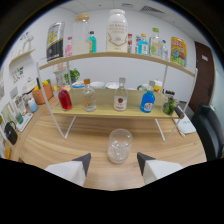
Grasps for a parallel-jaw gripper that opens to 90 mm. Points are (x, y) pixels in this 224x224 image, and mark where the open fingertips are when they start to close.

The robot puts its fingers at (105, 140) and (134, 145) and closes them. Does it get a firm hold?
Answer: Yes

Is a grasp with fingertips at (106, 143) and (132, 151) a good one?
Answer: Yes

